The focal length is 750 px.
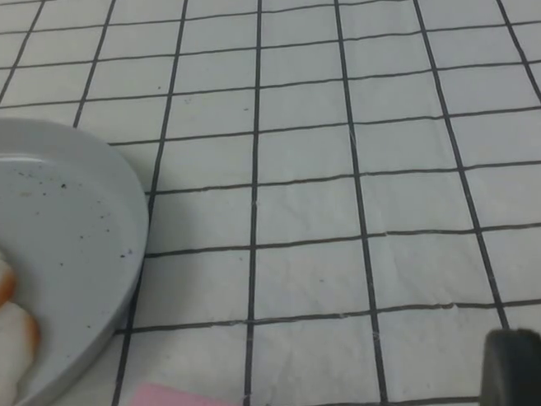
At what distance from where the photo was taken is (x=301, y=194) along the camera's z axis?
333mm

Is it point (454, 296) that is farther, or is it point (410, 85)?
point (410, 85)

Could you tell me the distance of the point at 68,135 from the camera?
0.361m

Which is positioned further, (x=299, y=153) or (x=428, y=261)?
(x=299, y=153)

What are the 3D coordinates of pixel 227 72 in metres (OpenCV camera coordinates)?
(-0.023, -0.072, 0.412)

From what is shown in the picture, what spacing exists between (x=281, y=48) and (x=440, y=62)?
90 millimetres

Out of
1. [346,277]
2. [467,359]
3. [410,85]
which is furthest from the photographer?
[410,85]

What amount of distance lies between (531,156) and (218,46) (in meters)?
0.191

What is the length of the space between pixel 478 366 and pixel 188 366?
10.3 cm

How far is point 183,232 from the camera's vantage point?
1.065 feet

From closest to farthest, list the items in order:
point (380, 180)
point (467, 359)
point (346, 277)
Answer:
point (467, 359) < point (346, 277) < point (380, 180)

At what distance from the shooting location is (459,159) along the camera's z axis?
0.337m

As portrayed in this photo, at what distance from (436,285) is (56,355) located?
0.146 metres

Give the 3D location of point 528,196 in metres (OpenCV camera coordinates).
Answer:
(0.110, -0.003, 0.315)

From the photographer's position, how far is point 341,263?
300mm

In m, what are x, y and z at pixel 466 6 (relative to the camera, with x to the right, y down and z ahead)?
(0.114, -0.115, 0.433)

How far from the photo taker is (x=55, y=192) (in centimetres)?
35.2

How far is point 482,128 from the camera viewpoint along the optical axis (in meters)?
0.351

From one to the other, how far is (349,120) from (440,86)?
5.3 centimetres

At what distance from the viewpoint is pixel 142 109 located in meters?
0.396

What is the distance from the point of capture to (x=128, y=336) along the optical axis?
0.287m

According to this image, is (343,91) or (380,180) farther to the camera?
(343,91)

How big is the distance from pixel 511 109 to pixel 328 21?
13.0 cm
